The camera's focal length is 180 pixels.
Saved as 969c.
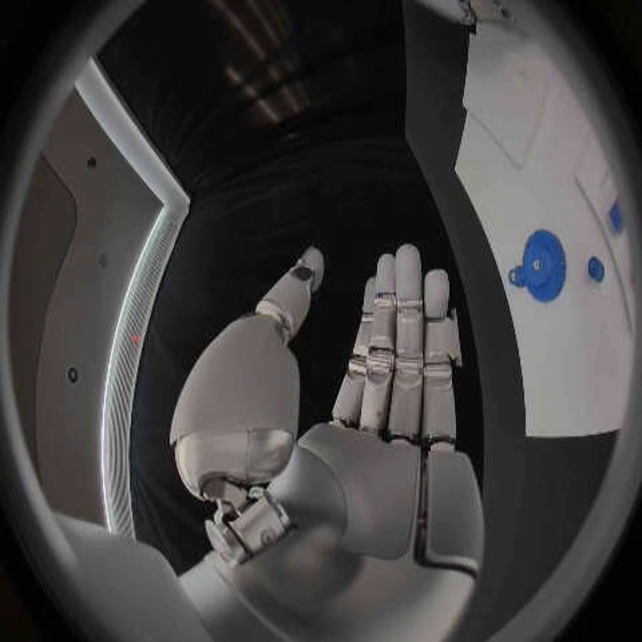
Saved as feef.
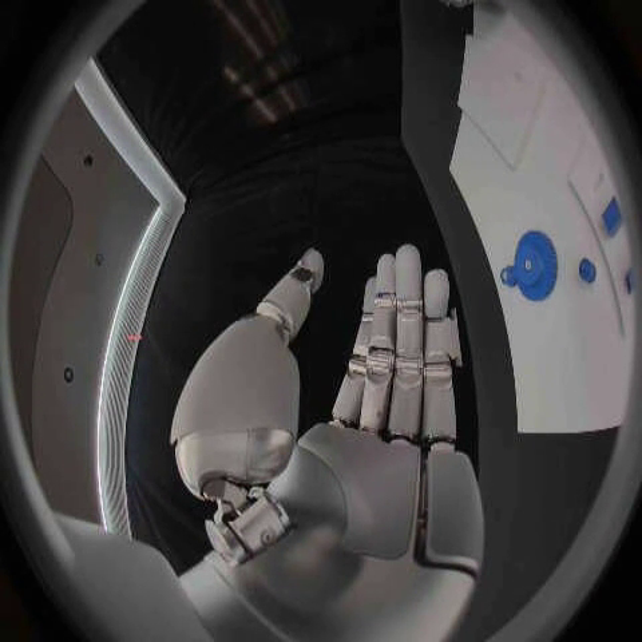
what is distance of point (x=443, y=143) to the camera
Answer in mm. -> about 256 mm
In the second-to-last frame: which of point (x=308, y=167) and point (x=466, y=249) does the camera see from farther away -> point (x=308, y=167)
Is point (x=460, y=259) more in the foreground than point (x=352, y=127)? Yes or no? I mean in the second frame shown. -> yes
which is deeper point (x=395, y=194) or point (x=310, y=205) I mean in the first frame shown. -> point (x=310, y=205)
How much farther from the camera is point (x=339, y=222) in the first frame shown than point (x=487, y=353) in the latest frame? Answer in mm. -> 551 mm
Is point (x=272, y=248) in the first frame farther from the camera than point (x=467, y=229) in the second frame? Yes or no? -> yes
